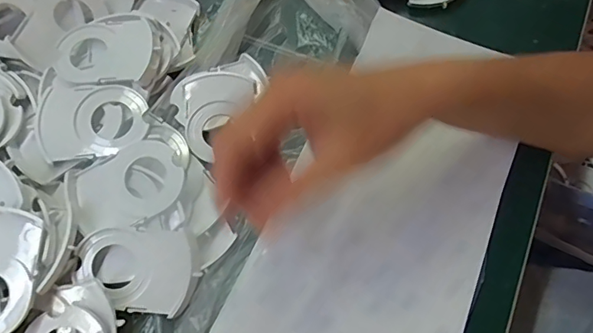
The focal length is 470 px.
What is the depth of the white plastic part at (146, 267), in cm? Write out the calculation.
Edges: (81, 273), (199, 273)
Real size: about 8.0 cm
Size in the image = 199 - 81 = 118 px
Depth = focal length * real size / size in the image = 470 * 8.0 / 118 = 31.9 cm
